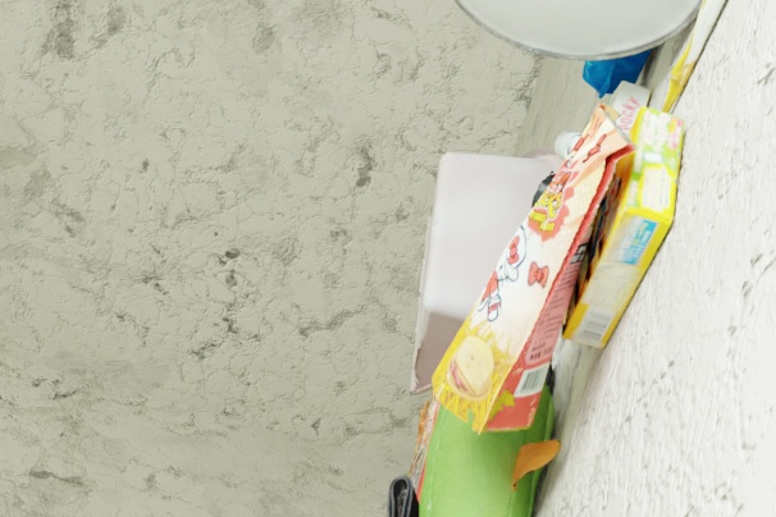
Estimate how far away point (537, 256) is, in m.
0.71
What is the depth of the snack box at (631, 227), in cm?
74.6
